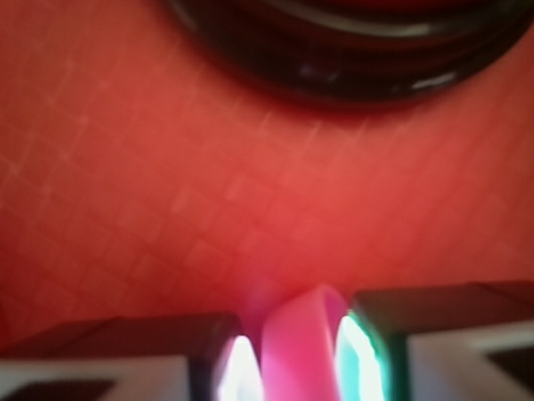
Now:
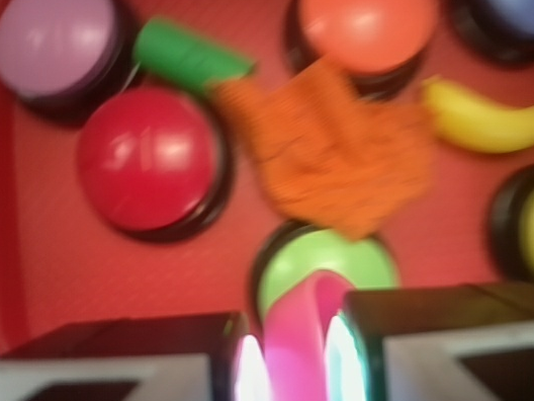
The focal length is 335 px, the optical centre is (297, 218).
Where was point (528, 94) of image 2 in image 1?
out of view
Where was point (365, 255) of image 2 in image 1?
out of view
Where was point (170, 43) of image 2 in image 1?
out of view
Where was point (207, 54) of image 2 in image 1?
out of view
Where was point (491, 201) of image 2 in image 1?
out of view
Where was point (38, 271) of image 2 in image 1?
[35, 253]
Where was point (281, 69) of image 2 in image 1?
out of view
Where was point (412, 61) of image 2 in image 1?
out of view
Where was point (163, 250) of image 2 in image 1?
[378, 133]
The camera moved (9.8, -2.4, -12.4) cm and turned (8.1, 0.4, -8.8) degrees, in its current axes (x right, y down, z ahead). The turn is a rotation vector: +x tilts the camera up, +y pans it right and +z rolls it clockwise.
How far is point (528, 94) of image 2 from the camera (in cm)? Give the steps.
In image 1: out of view, so can't triangulate
Estimated depth ≈ 21.6 cm
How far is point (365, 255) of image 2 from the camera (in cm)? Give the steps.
In image 1: out of view, so can't triangulate
Estimated depth ≈ 17.0 cm
